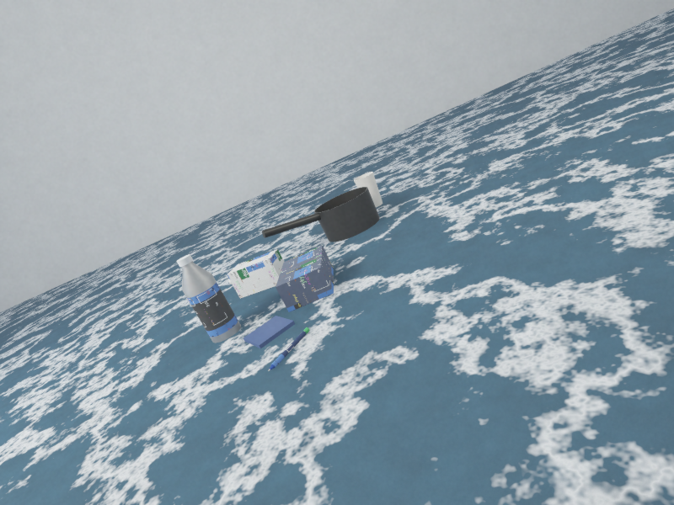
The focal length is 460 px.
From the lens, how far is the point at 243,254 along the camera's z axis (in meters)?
1.720

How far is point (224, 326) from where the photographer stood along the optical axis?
960mm

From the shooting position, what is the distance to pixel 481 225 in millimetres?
931

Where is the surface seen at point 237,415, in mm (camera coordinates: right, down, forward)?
(-143, 233, 659)

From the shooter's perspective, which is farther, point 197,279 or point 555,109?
point 555,109

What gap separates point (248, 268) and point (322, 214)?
0.264 metres

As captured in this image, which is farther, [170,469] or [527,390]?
[170,469]

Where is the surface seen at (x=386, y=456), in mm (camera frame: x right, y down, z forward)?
(49, 203, 458)

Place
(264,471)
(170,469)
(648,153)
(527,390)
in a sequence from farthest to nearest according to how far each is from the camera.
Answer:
1. (648,153)
2. (170,469)
3. (264,471)
4. (527,390)

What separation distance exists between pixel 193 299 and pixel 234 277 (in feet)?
0.798

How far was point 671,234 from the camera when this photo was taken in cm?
60.2

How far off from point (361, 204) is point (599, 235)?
0.677m

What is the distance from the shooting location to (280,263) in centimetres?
118.5

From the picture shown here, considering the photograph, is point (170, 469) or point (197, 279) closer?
point (170, 469)

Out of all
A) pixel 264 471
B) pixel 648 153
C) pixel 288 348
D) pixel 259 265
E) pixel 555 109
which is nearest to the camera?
pixel 264 471

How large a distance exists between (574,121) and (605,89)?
14.59 inches

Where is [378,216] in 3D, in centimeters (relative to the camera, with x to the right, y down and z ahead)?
(12.0, -10.3, 132.9)

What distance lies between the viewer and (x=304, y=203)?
223.8 cm

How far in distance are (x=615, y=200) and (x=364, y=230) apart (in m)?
0.643

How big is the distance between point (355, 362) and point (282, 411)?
0.395 ft

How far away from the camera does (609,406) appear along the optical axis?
1.308ft

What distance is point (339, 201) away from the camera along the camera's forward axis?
1.415 metres

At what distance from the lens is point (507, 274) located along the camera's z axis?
27.30 inches
